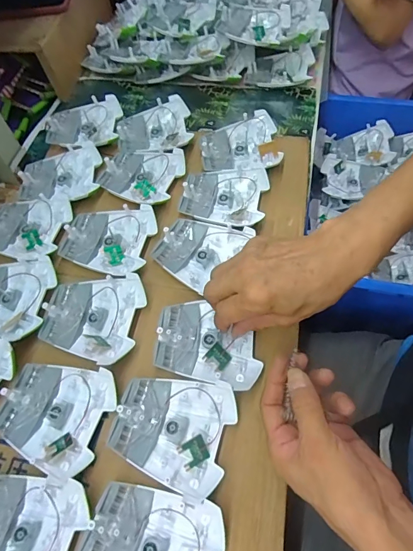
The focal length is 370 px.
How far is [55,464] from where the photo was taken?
332mm

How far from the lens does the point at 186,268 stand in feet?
1.429

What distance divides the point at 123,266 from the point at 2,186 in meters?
0.244

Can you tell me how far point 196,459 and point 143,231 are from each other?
263 millimetres

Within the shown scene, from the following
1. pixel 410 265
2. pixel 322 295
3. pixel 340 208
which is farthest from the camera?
pixel 340 208

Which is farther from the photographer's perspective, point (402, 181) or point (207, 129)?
point (207, 129)

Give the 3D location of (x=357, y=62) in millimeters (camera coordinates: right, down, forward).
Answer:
(313, -442, 761)

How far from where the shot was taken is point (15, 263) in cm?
43.8

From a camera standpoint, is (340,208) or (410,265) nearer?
(410,265)

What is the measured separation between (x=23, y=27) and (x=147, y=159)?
297mm

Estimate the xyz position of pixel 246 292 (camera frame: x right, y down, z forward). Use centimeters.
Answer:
(3.3, 1.4, 30.4)

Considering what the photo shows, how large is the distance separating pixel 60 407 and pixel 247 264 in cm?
23.2

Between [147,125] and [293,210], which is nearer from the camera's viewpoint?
[293,210]

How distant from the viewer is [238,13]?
0.591 metres

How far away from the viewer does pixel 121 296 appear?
41.2 centimetres

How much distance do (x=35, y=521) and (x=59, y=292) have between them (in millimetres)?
221

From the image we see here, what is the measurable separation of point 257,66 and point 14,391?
1.946ft

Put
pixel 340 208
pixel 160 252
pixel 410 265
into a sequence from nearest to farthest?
pixel 160 252 → pixel 410 265 → pixel 340 208

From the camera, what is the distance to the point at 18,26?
1.860ft

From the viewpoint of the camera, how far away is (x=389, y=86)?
0.767m

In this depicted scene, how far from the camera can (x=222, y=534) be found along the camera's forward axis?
301 mm

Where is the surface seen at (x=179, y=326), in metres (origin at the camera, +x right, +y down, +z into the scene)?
(-0.029, 0.055, 0.395)

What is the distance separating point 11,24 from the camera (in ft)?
1.885
